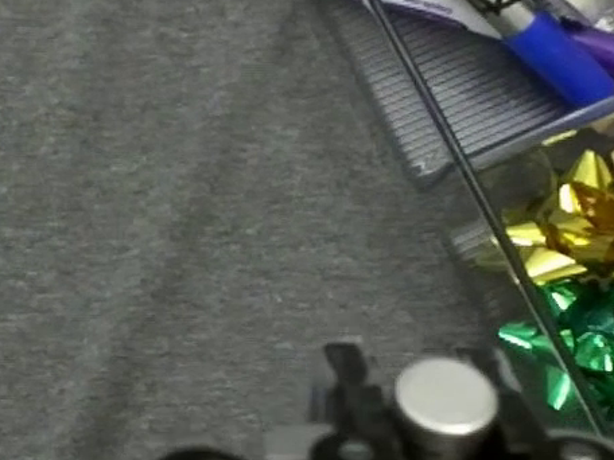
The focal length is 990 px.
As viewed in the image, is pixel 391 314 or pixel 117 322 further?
pixel 391 314

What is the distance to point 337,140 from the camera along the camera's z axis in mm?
372

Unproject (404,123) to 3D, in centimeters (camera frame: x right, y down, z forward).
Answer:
(3.6, -4.0, 37.8)

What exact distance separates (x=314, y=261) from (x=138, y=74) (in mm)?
94

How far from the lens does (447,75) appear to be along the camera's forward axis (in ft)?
1.268

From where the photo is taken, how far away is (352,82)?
38.1 cm

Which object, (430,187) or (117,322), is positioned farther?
(430,187)

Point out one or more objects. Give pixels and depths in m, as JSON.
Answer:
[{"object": "blue cap", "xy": [564, 63], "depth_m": 0.368}, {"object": "silver marker", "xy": [447, 410], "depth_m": 0.140}]

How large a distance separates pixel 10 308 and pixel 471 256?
0.166 meters

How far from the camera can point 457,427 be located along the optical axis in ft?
0.451

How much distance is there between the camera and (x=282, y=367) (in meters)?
0.341

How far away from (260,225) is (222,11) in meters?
0.085

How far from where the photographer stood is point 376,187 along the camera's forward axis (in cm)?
36.9

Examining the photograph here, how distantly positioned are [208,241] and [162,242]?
0.64 inches

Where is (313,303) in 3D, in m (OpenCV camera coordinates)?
(0.002, 0.026, 0.350)

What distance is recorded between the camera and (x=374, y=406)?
142 millimetres

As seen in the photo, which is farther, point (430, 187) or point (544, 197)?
point (430, 187)

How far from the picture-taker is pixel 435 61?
388mm
